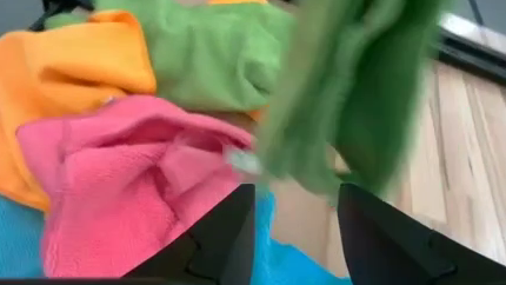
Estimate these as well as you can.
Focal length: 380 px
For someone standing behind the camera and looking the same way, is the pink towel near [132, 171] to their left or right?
Left.
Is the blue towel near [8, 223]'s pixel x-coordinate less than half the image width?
Yes.
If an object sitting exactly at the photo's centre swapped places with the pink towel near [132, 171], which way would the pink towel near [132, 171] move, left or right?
Right.
